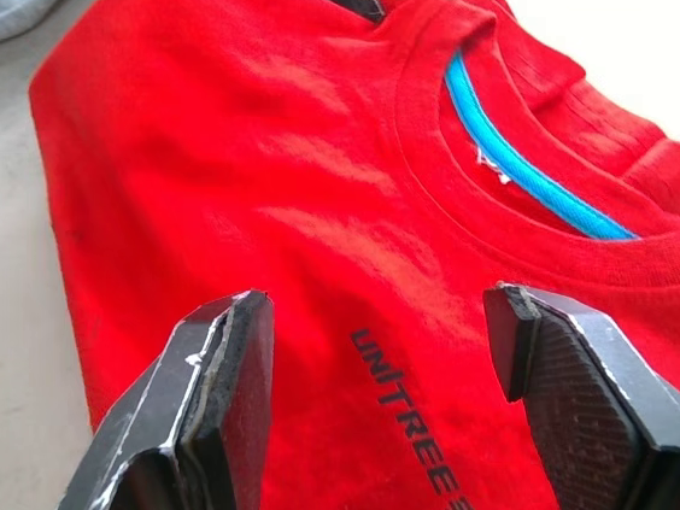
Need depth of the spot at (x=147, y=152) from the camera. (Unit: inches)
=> 6.4
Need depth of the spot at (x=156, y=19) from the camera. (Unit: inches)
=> 6.9
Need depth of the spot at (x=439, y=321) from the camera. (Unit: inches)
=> 5.7
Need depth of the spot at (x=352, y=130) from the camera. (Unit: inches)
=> 7.0
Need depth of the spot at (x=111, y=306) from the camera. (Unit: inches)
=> 5.9
